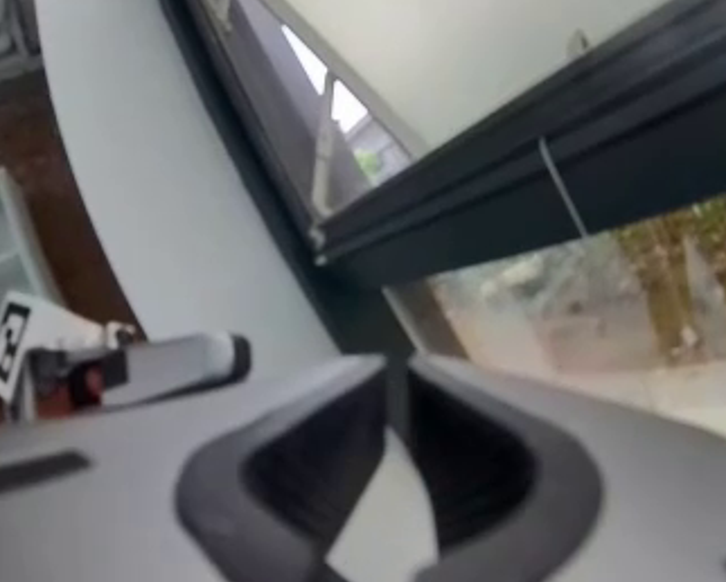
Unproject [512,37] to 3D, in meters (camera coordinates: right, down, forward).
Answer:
(0.234, -0.381, 0.395)

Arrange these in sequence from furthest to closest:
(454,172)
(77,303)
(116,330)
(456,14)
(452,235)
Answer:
(77,303) > (456,14) > (452,235) > (454,172) > (116,330)

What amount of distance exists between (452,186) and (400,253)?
0.132 meters

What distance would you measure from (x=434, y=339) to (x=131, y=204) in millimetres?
597

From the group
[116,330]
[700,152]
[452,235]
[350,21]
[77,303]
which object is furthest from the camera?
[77,303]

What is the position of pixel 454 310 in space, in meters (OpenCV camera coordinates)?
(0.198, 0.046, 0.741)

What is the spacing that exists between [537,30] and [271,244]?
561 mm

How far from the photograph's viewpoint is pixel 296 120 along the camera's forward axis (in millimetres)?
579

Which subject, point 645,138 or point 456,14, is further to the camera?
point 456,14

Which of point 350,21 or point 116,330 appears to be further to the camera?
point 350,21

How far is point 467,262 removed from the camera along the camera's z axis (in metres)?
0.351

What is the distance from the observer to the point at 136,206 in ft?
1.522

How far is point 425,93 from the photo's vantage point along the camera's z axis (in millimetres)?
567

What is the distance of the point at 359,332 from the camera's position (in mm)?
614

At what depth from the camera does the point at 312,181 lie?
56.6 cm

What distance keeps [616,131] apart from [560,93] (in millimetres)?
47

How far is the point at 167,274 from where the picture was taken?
48.6 cm

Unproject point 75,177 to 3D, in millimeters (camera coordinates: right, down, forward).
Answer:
(-440, -142, 414)

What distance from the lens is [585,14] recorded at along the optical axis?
31.0 cm

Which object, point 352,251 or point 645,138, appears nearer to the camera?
point 645,138

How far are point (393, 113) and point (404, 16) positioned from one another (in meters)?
0.208

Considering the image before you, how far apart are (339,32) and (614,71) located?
582mm

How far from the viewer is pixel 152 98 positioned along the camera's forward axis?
0.476 m
